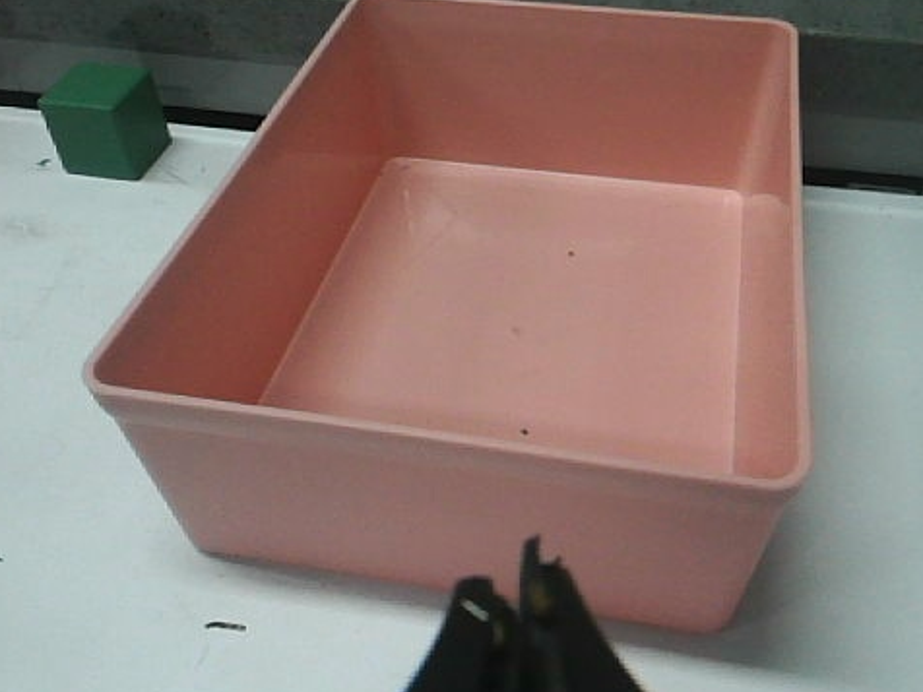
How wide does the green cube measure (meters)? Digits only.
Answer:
0.064
